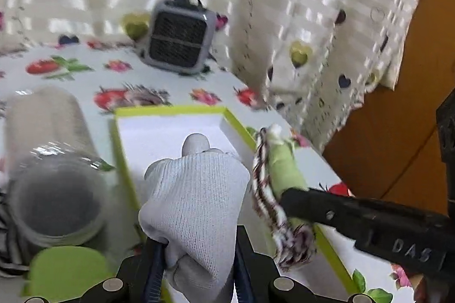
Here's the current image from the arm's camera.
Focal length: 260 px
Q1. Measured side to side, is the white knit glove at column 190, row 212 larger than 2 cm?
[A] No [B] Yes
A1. [B]

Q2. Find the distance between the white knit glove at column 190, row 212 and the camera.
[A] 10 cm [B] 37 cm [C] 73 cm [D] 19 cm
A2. [A]

